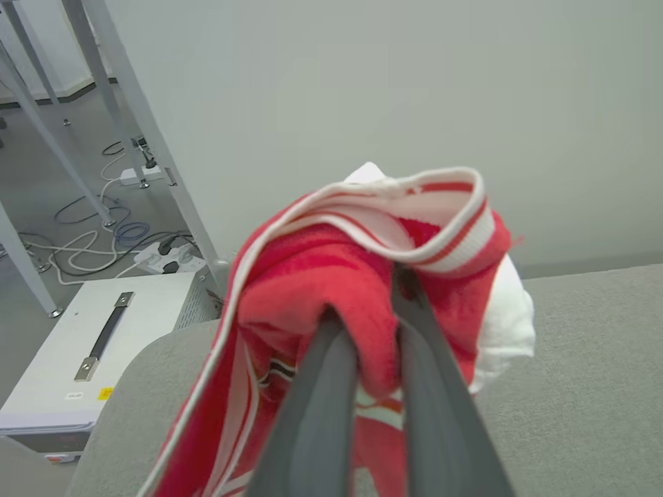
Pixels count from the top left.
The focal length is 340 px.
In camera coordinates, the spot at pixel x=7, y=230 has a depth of 80.9 cm.
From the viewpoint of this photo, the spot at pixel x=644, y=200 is 55.3 cm away.
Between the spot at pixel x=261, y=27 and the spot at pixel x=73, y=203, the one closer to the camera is the spot at pixel x=261, y=27.
